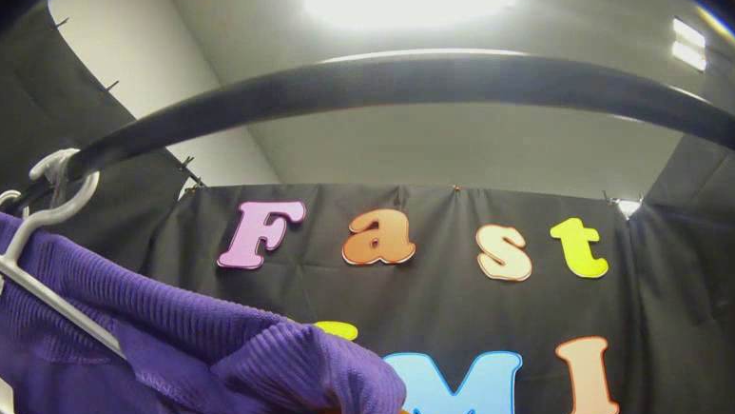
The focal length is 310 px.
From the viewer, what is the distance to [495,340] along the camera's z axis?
0.62 m

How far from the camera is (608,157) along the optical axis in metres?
1.90

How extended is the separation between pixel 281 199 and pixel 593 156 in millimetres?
2329

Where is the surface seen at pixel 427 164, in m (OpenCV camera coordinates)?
(0.470, -0.394, 2.365)

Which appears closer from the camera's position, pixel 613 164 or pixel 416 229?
pixel 416 229

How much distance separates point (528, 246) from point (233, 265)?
0.95 m

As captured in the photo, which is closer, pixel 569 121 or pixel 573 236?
pixel 573 236

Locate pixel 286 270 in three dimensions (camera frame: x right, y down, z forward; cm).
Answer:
(-24.9, 21.6, 88.7)

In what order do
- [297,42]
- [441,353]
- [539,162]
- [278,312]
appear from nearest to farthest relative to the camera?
[441,353], [278,312], [297,42], [539,162]

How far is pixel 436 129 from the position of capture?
2.09m

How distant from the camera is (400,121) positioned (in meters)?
2.07

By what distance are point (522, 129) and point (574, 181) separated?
0.78 metres

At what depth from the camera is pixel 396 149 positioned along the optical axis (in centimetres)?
228.3

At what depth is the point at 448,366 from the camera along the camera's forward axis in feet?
1.93

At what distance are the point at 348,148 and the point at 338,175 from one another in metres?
0.34

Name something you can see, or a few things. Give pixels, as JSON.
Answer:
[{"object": "white hanger", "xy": [30, 285]}, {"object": "black rail", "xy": [420, 84]}]

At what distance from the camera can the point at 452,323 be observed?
684 millimetres

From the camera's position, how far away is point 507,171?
2287 millimetres
